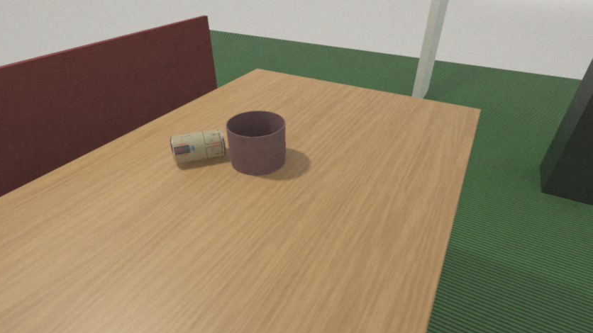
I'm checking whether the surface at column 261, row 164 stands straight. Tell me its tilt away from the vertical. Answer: 1 deg
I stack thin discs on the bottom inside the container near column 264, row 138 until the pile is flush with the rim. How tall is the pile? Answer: 9.7 cm
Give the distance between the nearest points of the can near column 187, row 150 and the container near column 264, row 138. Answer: 1.1 cm
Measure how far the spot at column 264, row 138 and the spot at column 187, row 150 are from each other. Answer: 19.4 cm
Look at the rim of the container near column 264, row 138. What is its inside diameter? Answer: 13.0 cm
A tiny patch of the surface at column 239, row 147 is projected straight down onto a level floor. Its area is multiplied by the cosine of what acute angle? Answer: 90 deg
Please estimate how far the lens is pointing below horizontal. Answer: 34 deg
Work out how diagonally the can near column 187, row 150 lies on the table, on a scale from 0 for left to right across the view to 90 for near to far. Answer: 19 deg
